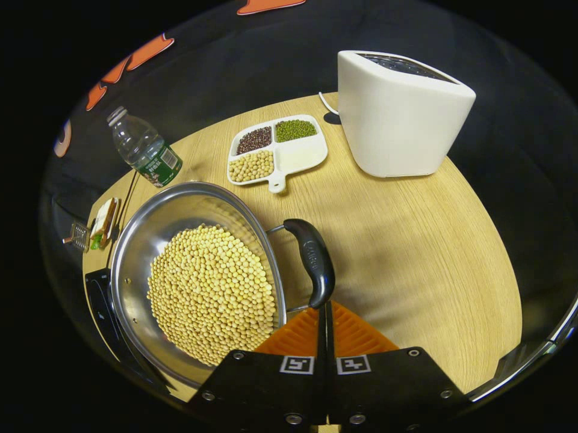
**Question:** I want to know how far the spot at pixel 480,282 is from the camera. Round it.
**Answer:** The z-distance from the camera to the spot at pixel 480,282 is 0.12 m.

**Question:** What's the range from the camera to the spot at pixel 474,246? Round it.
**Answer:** Seen from the camera, the spot at pixel 474,246 lies at a depth of 0.14 m.

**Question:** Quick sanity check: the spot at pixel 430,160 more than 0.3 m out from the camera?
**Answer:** No

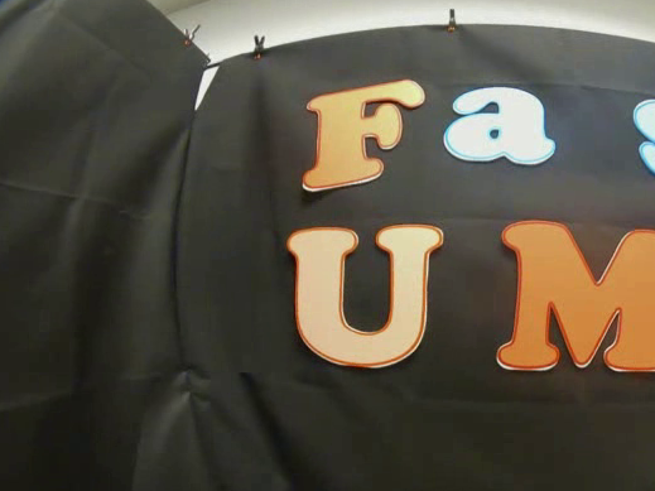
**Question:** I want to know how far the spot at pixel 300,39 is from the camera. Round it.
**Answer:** The z-distance from the camera to the spot at pixel 300,39 is 1.08 m.

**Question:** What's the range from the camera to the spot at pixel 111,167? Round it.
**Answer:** Seen from the camera, the spot at pixel 111,167 lies at a depth of 0.72 m.

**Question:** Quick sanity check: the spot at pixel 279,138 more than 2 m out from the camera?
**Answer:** No

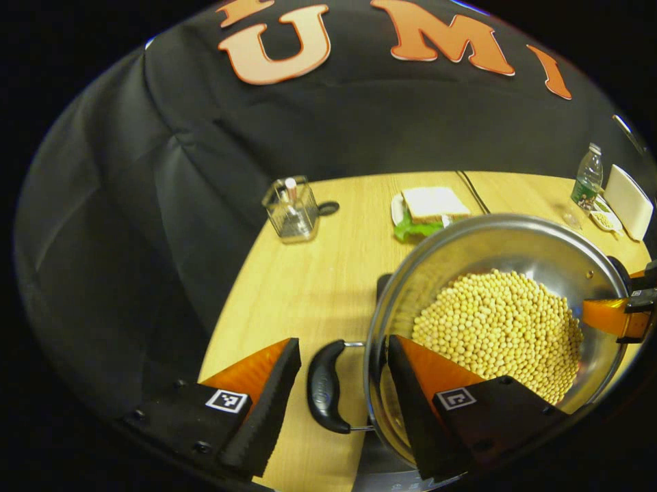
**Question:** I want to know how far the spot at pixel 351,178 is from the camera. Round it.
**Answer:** The z-distance from the camera to the spot at pixel 351,178 is 0.59 m.

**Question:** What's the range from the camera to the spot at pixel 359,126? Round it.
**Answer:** Seen from the camera, the spot at pixel 359,126 lies at a depth of 0.46 m.

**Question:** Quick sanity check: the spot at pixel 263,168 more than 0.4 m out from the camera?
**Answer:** Yes

